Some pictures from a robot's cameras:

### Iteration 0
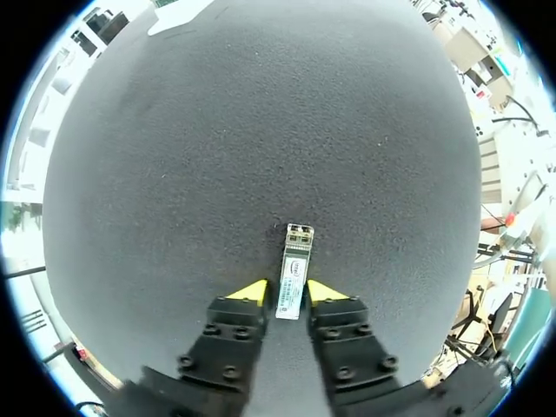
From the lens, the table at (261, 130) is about 4.1 inches away.

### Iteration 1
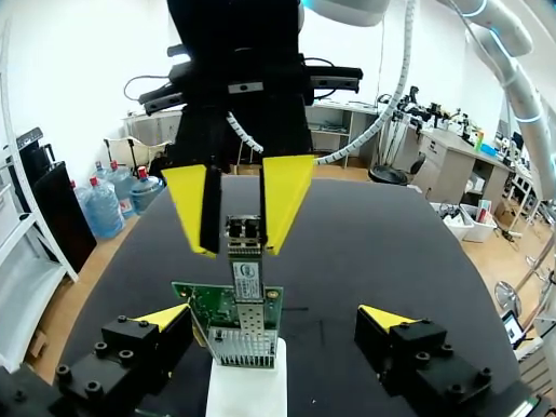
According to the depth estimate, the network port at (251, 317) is 4.9 inches from the camera.
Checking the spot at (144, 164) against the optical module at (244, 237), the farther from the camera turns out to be the spot at (144, 164).
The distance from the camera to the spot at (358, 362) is 8.0 inches.

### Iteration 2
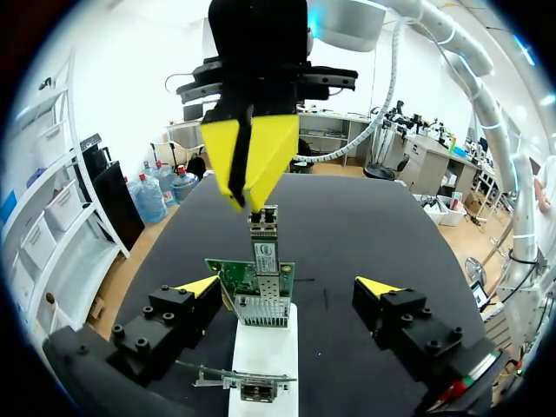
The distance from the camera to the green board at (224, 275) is 5.2 inches.
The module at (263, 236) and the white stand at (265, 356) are 6.8 inches apart.
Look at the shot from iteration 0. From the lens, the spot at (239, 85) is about 4.1 inches away.
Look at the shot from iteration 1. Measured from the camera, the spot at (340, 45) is 85.4 inches away.
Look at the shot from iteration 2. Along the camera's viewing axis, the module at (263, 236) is 4.5 inches out.
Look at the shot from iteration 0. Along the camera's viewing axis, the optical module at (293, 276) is 3.7 inches out.
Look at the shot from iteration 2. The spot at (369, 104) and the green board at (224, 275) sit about 120.9 inches from each other.
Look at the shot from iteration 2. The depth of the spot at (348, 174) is 96.6 inches.
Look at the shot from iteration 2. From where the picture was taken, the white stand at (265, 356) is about 6.8 inches away.
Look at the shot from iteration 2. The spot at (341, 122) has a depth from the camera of 96.1 inches.
